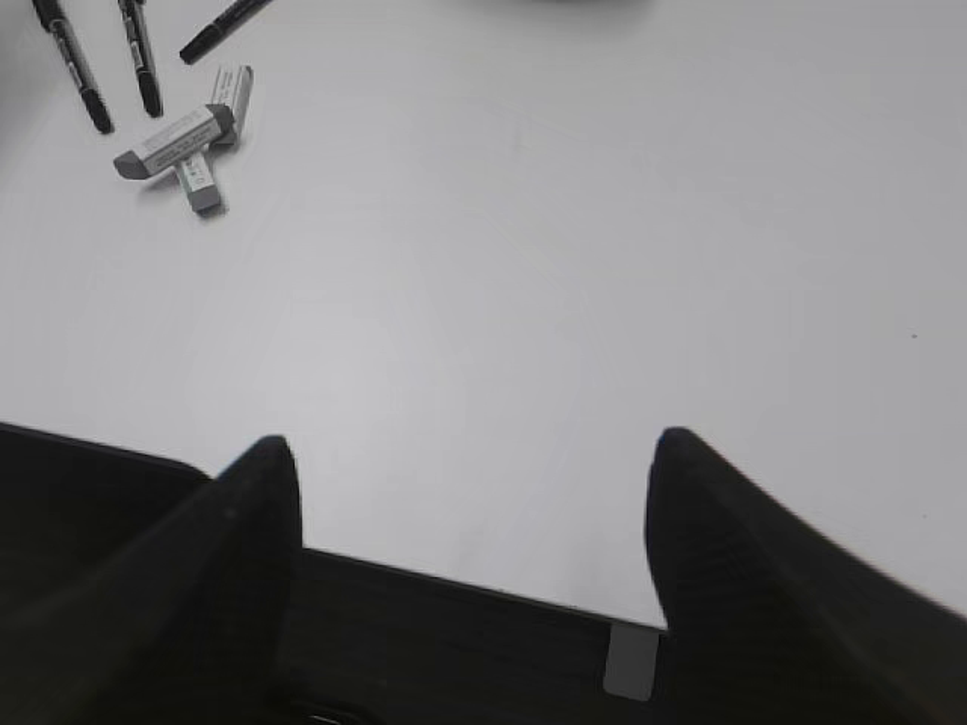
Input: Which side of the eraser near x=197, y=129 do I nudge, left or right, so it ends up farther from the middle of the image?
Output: Right.
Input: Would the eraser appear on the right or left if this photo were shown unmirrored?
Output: Left.
